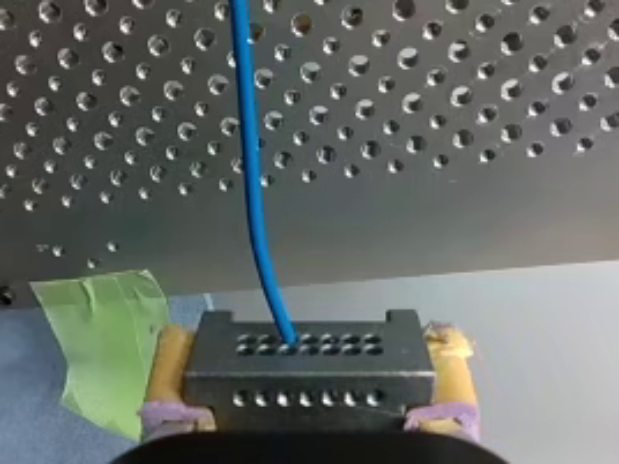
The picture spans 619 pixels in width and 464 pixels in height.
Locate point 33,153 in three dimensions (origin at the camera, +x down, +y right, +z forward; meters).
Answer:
(-0.036, -0.127, 0.322)

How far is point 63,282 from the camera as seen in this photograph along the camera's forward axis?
37.2cm

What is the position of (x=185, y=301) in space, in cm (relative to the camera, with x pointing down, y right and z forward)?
(3.8, -6.8, 38.3)

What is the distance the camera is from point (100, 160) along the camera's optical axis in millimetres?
321

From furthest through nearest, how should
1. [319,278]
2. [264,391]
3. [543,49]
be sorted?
[319,278], [543,49], [264,391]

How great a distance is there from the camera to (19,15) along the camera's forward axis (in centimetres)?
28.3

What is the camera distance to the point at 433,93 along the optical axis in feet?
0.95

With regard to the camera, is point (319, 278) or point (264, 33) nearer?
point (264, 33)

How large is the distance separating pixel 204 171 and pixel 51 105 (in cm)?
7.2

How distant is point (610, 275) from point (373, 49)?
0.17 metres

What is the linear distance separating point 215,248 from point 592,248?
0.601 feet

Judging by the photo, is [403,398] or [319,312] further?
[319,312]

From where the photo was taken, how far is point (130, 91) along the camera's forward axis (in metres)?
0.30

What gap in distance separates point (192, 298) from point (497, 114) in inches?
7.38

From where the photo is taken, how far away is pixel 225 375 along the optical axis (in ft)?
0.33

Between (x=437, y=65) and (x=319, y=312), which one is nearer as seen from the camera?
(x=437, y=65)

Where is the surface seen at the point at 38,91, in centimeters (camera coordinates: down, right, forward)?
(-6.1, -11.7, 30.2)

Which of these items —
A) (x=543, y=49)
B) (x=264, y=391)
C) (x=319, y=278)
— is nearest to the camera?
(x=264, y=391)

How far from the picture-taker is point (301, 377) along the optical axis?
0.10 m

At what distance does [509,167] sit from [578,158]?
0.095ft

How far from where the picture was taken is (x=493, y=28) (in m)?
0.27

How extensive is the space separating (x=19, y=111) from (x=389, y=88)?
0.534 feet

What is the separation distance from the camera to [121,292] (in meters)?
0.37
